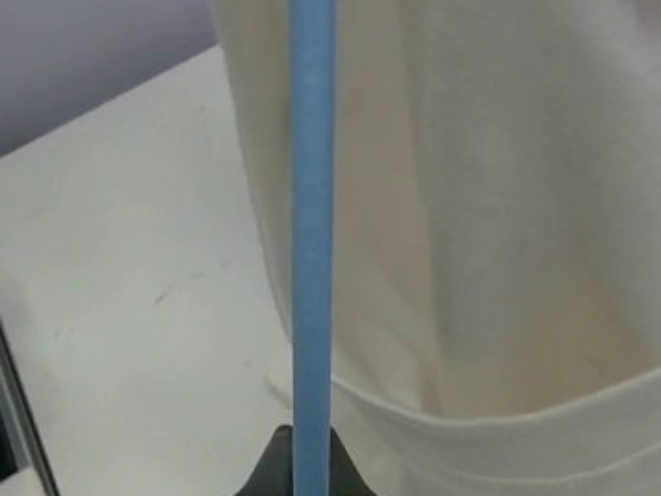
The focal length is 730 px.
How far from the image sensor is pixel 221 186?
612 millimetres

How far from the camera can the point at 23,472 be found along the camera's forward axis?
1.507ft

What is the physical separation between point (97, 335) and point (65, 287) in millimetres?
63

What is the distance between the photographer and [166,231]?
1.937ft

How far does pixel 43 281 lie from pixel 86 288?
1.68 inches

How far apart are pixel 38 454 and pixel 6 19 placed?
410 mm

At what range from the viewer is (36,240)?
0.614 metres

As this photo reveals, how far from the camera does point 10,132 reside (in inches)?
29.16

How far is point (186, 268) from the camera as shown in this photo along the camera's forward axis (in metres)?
0.560

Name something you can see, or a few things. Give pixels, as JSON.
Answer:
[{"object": "t-shirt", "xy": [505, 160]}]

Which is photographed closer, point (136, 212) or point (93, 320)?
point (93, 320)

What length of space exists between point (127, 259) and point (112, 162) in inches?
4.86

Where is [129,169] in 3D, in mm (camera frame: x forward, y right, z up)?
(650, -177, 67)

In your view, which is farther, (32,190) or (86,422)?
(32,190)

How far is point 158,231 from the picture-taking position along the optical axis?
1.944 ft

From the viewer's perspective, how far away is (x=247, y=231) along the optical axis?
57.3 centimetres

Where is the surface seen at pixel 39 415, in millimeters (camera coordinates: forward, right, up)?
(495, -203, -116)

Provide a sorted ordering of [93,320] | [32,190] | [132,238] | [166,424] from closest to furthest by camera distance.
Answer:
[166,424] < [93,320] < [132,238] < [32,190]
